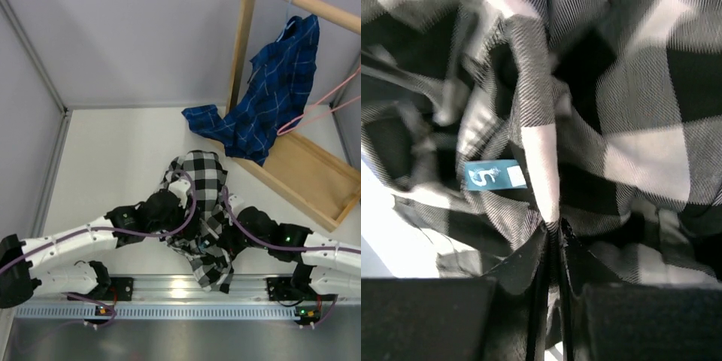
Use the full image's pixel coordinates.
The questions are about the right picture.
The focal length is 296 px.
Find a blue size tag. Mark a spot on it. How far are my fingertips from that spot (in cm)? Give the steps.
Where the fingertips would meet: at (553, 222), depth ≈ 14.9 cm
Blue size tag: at (493, 175), depth ≈ 15.9 cm
Forward = object depth − fingertip depth = 15.9 − 14.9 = 1.0 cm
Right of the fingertips ≈ -3.3 cm
Down from the fingertips ≈ -2.4 cm
Straight-line distance = √(forward² + right² + down²) = √(1.0² + (-3.3)² + (-2.4)²) = 4.2 cm
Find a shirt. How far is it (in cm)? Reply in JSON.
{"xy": [696, 113], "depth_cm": 13.1}
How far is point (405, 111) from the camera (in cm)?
16.3
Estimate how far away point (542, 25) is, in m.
0.116
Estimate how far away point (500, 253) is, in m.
0.177
